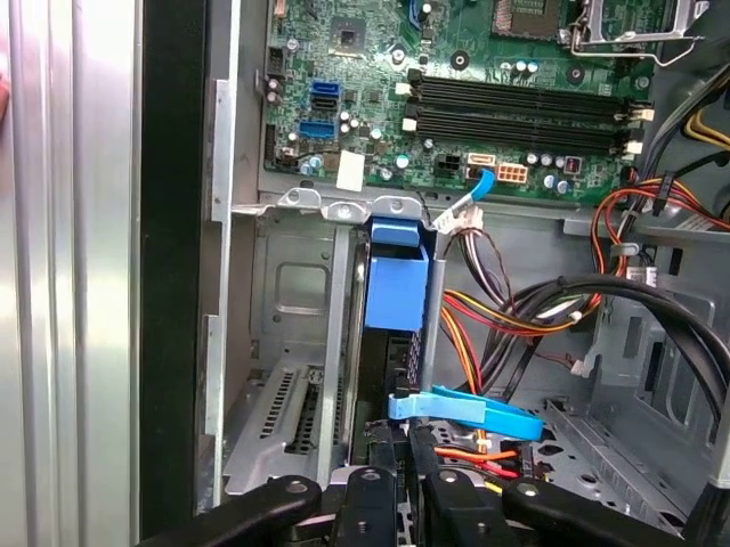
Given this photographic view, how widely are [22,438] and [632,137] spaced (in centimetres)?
48.4

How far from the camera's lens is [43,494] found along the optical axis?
35.3cm

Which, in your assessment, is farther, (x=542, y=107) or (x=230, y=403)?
(x=542, y=107)

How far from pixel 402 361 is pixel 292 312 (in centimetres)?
16.6

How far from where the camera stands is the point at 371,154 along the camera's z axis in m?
0.295

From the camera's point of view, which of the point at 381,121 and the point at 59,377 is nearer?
the point at 381,121

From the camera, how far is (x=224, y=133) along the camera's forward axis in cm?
14.5

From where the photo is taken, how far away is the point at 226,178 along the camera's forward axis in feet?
0.486

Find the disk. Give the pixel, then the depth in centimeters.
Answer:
[396,285], 16.6 centimeters

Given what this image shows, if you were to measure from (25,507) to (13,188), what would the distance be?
0.249 metres

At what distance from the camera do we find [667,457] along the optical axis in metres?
0.251

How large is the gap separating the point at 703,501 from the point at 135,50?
41.1 cm

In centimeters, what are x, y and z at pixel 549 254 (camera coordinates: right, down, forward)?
(13.1, -1.7, 32.0)

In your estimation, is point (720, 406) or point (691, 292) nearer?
point (720, 406)

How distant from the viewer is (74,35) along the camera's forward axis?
29.8cm

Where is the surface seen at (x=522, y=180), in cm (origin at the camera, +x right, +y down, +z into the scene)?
(10.2, -6.4, 29.0)

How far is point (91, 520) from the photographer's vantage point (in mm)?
358

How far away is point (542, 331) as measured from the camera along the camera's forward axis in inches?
10.23
